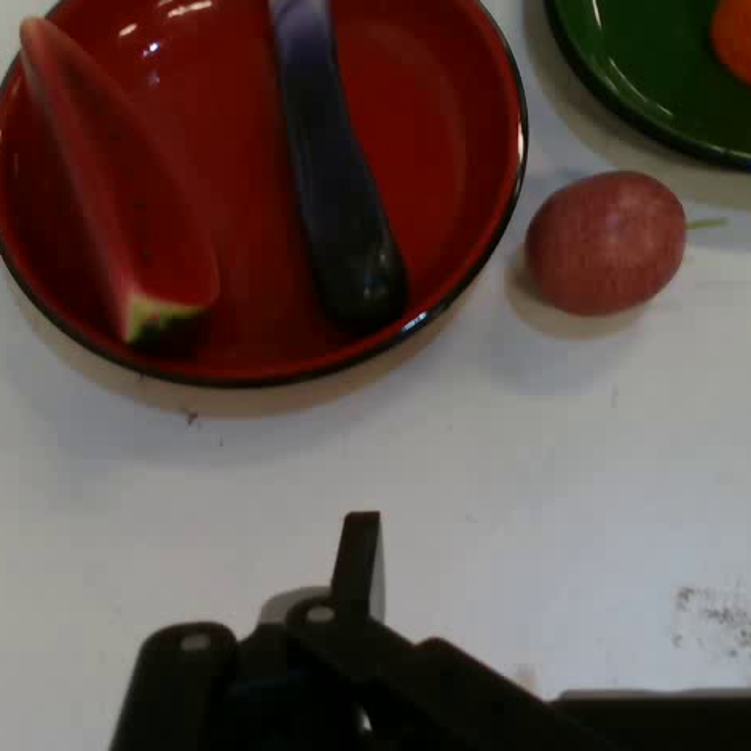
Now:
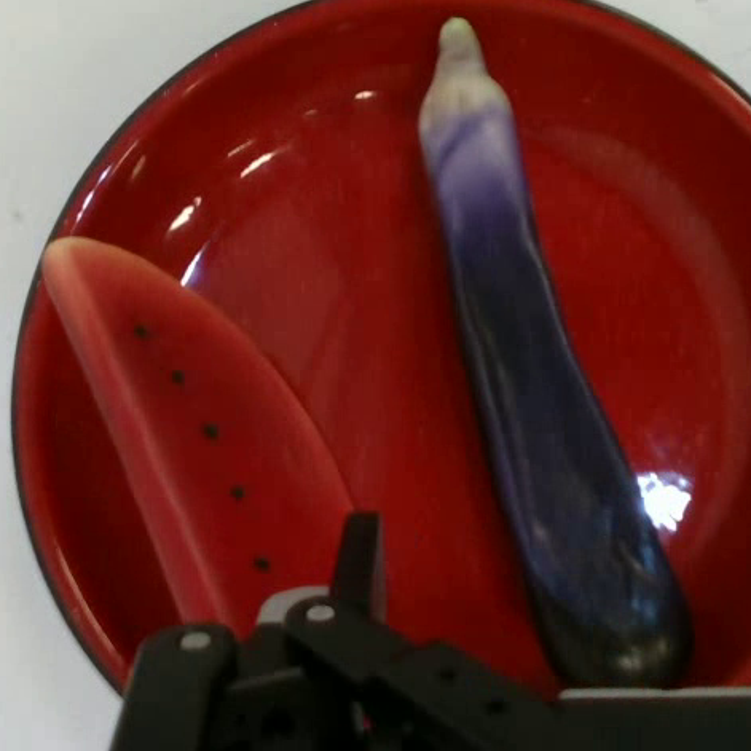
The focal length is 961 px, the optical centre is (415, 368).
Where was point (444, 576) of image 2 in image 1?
[265, 279]
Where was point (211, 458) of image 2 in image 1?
[114, 150]
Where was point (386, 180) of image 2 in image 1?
[251, 48]
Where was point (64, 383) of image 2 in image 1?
[21, 140]
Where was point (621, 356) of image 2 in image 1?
[392, 156]
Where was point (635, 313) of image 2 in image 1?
[404, 132]
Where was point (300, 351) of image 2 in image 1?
[183, 146]
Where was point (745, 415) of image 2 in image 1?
[464, 189]
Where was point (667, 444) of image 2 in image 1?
[415, 207]
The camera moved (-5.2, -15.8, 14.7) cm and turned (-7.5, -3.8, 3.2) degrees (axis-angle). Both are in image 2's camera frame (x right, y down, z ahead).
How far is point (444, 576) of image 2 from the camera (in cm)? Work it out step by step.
Same point in image 1: (265, 279)
Lens distortion: small
Corrected for the turn = (265, 279) rotated by (7.5, 3.8, -3.2) degrees = (319, 158)
Disparity in y = 158 - 576 = -418 px
Pixels from centre = 158 - 368 = -210 px
Depth = (focal length * move down - pixels from centre * move ahead) / disparity = (961 * (-15.8) - (-210) * 14.7) / (-418) = (-15183.8 - (-3087)) / (-418) = -12096.8 / (-418) = 28.9 cm
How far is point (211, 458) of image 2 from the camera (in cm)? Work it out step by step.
Same point in image 1: (114, 150)
Lens distortion: small
Corrected for the turn = (114, 150) rotated by (7.5, 3.8, -3.2) degrees = (157, 35)
Disparity in y = 35 - 458 = -423 px
Pixels from centre = 35 - 368 = -333 px
Depth = (focal length * move down - pixels from centre * move ahead) / disparity = (961 * (-15.8) - (-333) * 14.7) / (-423) = (-15183.8 - (-4895.1)) / (-423) = -10288.7 / (-423) = 24.3 cm
